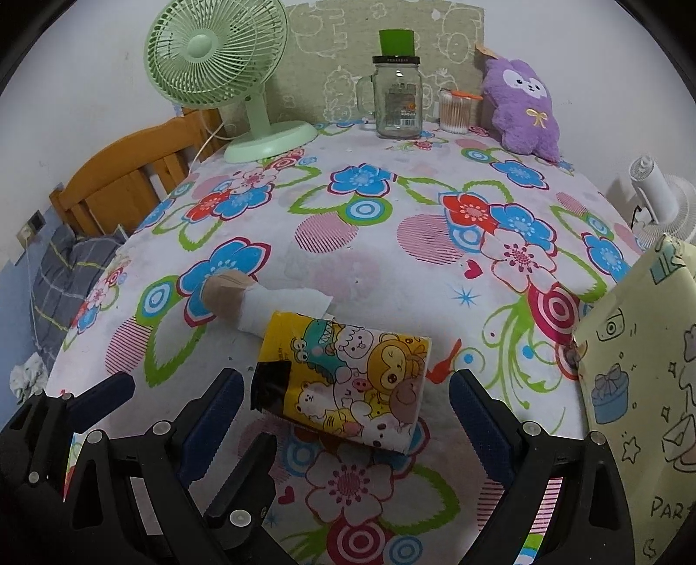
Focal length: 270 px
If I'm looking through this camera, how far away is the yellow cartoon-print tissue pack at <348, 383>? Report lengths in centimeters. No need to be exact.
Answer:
approx. 11 cm
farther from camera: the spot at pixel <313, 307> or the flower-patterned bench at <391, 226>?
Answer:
the flower-patterned bench at <391, 226>
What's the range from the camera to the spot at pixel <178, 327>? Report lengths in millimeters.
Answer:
approx. 172 mm
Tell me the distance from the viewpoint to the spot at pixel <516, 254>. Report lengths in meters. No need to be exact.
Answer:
approx. 0.18 m
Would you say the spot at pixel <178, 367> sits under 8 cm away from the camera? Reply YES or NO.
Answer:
NO
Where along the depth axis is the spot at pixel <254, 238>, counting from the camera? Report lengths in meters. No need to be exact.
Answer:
approx. 0.23 m
